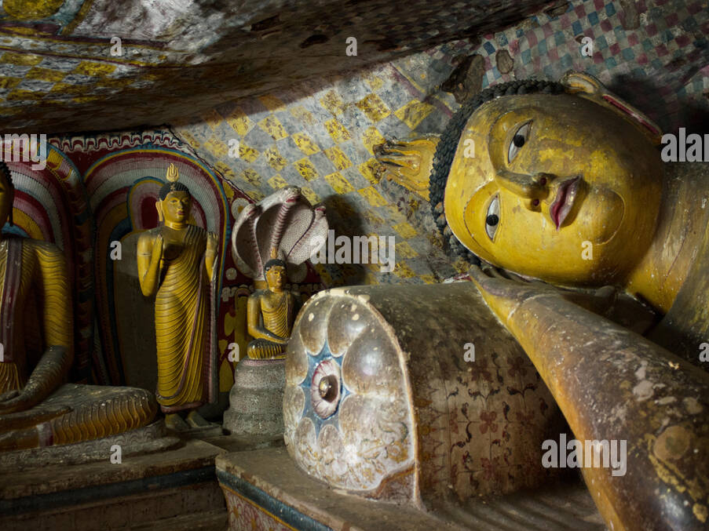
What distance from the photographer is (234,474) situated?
3.25 meters

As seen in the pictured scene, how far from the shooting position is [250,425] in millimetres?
4471

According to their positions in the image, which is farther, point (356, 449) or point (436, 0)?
point (436, 0)

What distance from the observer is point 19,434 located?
364cm

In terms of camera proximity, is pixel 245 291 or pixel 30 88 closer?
pixel 30 88

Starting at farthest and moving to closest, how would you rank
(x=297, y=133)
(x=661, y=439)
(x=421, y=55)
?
1. (x=297, y=133)
2. (x=421, y=55)
3. (x=661, y=439)

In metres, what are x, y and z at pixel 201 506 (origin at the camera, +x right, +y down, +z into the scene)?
(-0.71, 1.12, 3.62)

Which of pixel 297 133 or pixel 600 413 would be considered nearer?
pixel 600 413

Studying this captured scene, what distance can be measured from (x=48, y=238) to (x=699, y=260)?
3815 mm

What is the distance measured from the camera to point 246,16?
3.01 meters

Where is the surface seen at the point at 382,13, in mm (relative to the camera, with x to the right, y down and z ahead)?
(117, -1047, 3314)

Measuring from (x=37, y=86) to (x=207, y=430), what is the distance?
6.92 ft

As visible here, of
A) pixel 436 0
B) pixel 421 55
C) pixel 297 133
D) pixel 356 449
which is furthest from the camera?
pixel 297 133

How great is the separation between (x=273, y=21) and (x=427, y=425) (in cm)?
173

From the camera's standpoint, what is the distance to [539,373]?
2.35m

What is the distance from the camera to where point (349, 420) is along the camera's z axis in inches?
101

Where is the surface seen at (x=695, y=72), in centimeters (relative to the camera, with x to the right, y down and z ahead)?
(142, -80, 330)

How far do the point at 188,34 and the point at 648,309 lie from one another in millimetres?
2024

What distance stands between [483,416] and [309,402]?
637 mm

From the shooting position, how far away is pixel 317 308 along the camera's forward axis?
9.39ft

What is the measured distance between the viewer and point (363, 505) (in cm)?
250

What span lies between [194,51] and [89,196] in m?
2.04

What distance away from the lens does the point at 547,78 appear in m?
3.66
